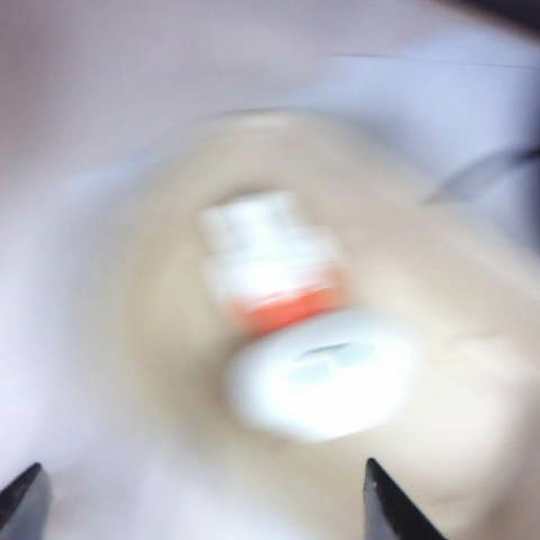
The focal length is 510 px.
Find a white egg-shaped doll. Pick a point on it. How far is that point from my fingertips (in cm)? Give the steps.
Where the fingertips would meet: pixel (210, 467), depth ~ 9.6 cm
White egg-shaped doll: pixel (320, 384), depth ~ 17.5 cm
Forward = object depth - fingertip depth = 17.5 - 9.6 = 7.9 cm
Right of the fingertips ~ 3.0 cm
Down from the fingertips ~ 0.2 cm
Distance = sqrt(forward**2 + right**2 + down**2) = sqrt(7.9**2 + 3.0**2 + 0.2**2) = 8.5 cm
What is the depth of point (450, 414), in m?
0.206
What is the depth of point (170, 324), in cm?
20.3
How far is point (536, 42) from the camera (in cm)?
21.7
